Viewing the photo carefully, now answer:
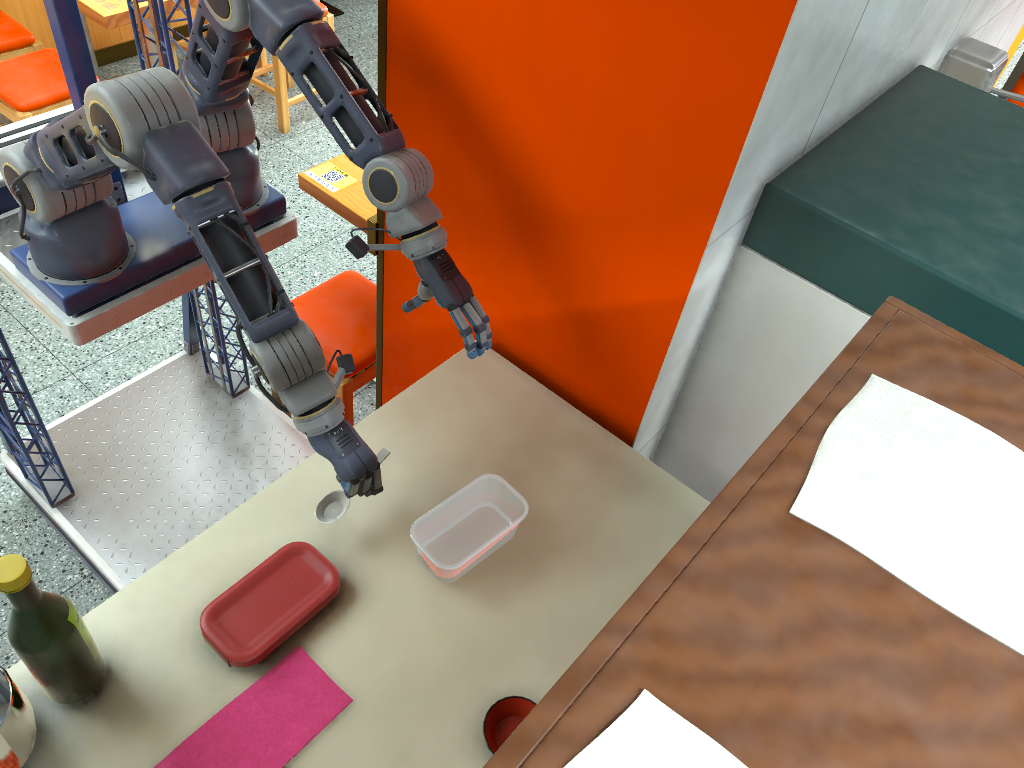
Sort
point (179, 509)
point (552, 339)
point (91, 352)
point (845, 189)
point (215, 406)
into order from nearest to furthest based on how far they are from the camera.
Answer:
point (845, 189)
point (552, 339)
point (179, 509)
point (215, 406)
point (91, 352)

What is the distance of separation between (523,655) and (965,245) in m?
0.754

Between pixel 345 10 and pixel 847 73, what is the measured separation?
3892 millimetres

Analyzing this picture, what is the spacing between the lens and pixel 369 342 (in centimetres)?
208.4

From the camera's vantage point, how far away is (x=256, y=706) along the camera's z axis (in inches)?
37.82

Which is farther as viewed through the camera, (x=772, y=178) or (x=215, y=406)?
(x=215, y=406)

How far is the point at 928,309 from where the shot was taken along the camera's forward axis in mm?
1005

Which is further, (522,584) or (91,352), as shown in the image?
(91,352)

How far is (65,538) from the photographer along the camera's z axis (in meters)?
2.027

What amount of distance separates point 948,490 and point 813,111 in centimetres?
59.8

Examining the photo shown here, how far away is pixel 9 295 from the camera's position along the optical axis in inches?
105.45

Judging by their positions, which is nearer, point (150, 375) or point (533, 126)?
point (533, 126)

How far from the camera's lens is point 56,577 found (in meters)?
2.049

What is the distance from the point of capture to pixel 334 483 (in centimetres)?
118.7

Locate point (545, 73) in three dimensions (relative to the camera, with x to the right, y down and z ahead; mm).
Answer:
(43, -402, 1064)

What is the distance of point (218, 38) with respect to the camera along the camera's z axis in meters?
1.151

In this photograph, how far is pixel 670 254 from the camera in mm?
1081

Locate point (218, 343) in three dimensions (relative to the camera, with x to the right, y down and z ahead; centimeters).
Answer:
(-81.1, -11.2, 227.3)

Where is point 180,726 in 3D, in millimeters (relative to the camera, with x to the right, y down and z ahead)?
(-378, 390, 937)

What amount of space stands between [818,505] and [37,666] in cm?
79.2

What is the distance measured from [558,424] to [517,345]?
0.544 ft

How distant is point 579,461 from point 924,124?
2.374 ft

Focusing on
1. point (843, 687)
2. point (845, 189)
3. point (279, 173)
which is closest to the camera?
point (843, 687)
